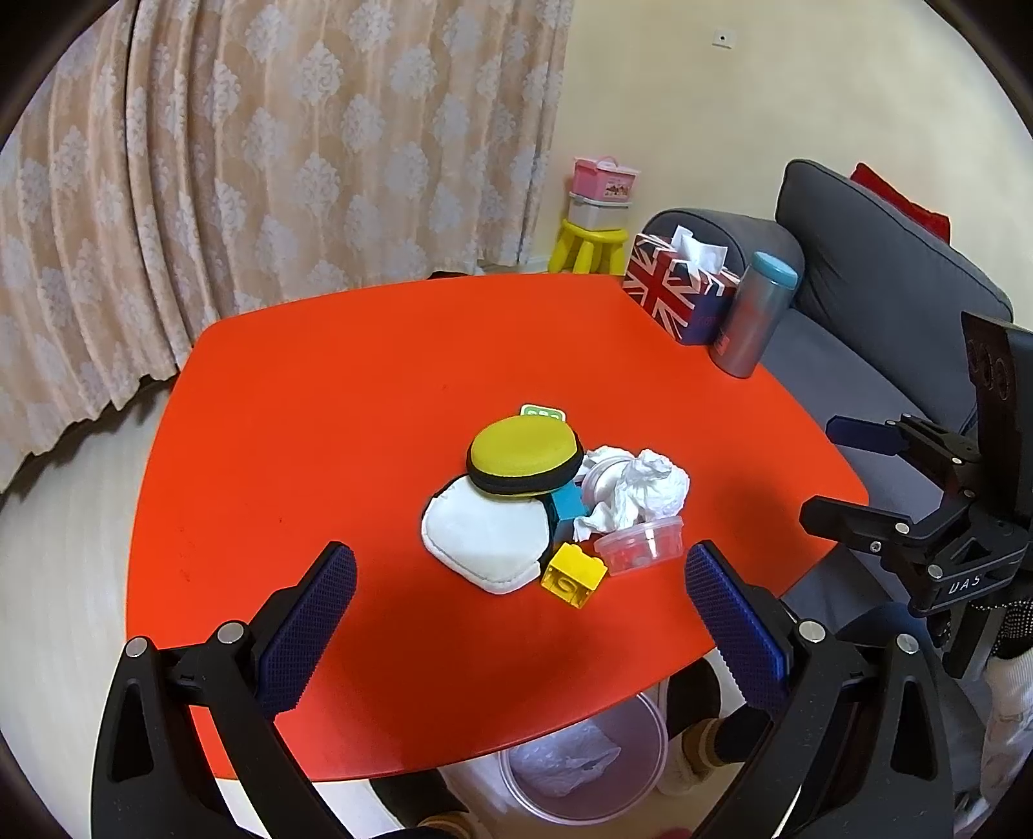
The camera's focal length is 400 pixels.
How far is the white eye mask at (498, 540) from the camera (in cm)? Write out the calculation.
True size ≈ 8.1 cm
Edge pixels: (423, 516), (542, 555)
Size in the image = √((542 - 423)² + (555 - 516)²) = 125 px
Distance from the camera = focal length · true size / size in the image = 400 · 8.1 / 125 = 25.9 cm
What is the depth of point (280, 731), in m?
0.148
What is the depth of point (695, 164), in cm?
115.8
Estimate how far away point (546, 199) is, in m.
1.370
